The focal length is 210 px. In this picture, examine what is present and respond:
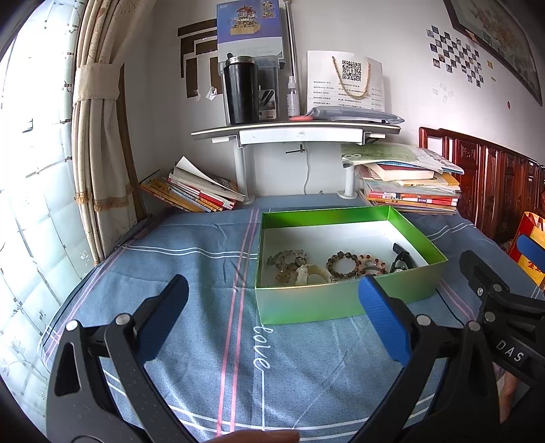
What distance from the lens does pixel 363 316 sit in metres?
0.249

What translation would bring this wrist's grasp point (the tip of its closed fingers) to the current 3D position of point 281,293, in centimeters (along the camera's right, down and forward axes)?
(1.0, 5.2, 9.4)

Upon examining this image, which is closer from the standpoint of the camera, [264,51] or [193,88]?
[264,51]

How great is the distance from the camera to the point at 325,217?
0.406 meters

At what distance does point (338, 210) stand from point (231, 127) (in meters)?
0.267

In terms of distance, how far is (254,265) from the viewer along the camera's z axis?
1.232ft

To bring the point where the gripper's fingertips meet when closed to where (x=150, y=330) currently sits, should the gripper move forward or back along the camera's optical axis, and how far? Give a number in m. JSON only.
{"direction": "back", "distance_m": 0.067}

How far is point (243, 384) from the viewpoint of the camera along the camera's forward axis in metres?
0.176

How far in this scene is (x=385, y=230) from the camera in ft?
1.361

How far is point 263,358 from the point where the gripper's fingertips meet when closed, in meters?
0.155

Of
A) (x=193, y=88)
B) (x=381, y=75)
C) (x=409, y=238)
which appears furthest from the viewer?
(x=193, y=88)

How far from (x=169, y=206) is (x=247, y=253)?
1.282ft

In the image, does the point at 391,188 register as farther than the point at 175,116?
No

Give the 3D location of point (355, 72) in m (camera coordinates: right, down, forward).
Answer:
(0.229, -0.392, 0.441)

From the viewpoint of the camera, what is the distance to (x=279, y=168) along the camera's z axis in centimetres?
69.7

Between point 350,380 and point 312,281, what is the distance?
0.545 feet

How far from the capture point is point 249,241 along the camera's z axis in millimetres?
450

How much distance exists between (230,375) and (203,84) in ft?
2.455

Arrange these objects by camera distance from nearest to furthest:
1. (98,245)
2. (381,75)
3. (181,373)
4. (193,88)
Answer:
(181,373) < (98,245) < (381,75) < (193,88)

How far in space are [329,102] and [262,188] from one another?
0.371 m

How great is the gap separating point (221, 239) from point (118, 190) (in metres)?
0.297

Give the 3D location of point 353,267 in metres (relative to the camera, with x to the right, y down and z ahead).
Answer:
(0.144, 0.091, 0.344)

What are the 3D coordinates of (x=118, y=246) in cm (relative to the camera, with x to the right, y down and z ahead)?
(-40.4, 7.9, 43.8)

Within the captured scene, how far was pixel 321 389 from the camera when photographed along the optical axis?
6.41 inches

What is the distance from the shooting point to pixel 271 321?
0.819 ft

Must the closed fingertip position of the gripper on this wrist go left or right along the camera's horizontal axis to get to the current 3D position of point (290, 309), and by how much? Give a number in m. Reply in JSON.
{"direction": "right", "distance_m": 0.022}

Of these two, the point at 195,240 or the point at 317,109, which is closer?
the point at 317,109
